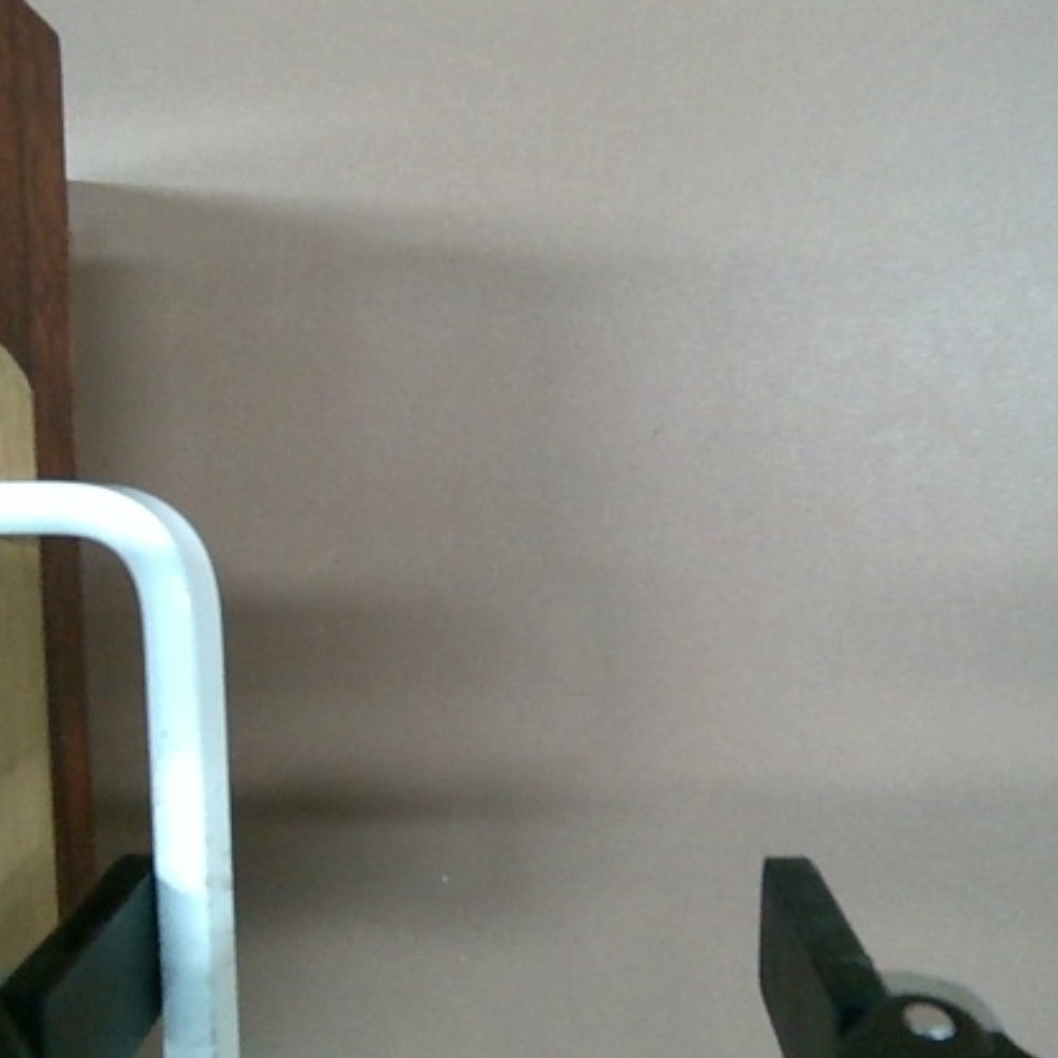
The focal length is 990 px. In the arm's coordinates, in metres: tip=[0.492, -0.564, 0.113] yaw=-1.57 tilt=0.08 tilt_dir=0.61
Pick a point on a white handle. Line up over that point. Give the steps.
White handle: at (184, 792)
Where the gripper would land: (519, 750)
Error right in the image ≈ -0.037 m
Error up in the image ≈ 0.030 m (measured parallel to the ground, though from here the point appears below the landing spot)
Image right, in the arm's axes = (cos(yaw), sin(yaw)) = (cos(-1.57), sin(-1.57)) = (0.001, -1.000)
Image up, in the arm's axes = (-sin(yaw), cos(yaw)) = (1.000, 0.001)
Move = error right * image right + error up * image up = -0.037 * (0.001, -1.000) + 0.030 * (1.000, 0.001) = (0.030, 0.037) m
New position = tip + move = (0.492, -0.564) + (0.030, 0.037) = (0.522, -0.527) m
Distance to move = sqrt(0.030^2 + 0.037^2) = 0.048 m
Lined up already (within 0.02 m)? 0.048 >= 0.02, so no
